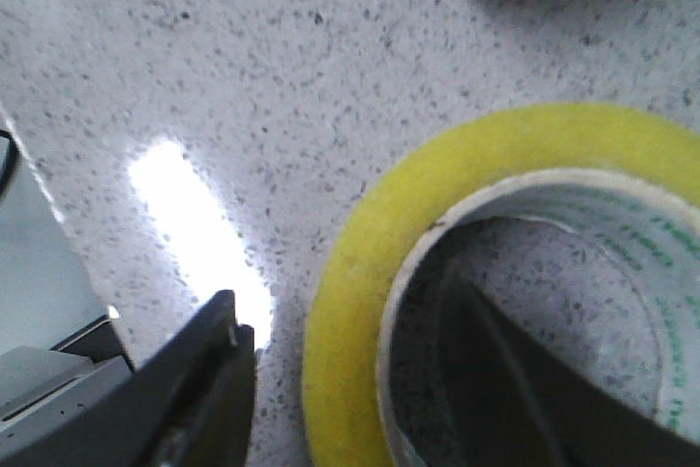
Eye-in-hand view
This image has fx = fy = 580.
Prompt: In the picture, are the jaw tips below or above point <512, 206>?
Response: Below

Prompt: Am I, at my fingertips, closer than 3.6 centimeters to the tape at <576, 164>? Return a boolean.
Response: False

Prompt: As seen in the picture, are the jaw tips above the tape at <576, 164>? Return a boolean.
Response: False

